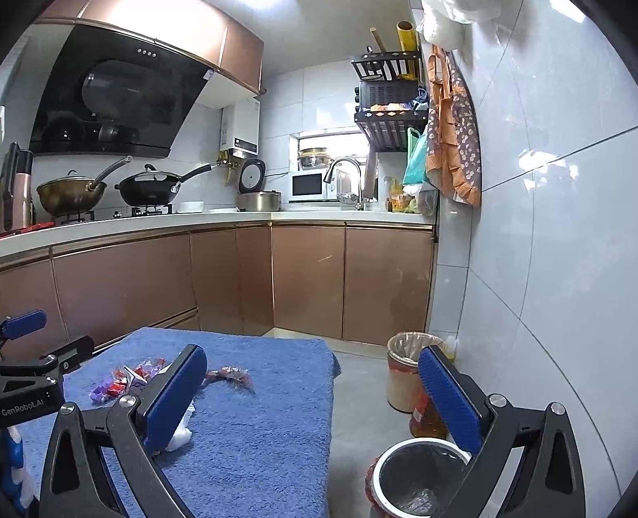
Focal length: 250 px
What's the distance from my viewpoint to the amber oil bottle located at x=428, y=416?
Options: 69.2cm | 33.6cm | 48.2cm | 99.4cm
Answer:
69.2cm
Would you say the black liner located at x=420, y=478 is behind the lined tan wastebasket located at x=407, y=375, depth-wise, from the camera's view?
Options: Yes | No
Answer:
No
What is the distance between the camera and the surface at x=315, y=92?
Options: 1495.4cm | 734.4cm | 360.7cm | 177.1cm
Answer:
177.1cm
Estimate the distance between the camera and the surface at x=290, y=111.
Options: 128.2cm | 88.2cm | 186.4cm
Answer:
186.4cm
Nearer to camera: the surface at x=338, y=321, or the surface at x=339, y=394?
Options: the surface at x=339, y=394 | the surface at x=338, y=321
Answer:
the surface at x=339, y=394
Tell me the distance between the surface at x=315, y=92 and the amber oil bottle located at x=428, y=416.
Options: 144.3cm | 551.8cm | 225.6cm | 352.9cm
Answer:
225.6cm
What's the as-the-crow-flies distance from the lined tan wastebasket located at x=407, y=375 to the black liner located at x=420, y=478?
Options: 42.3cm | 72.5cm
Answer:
42.3cm
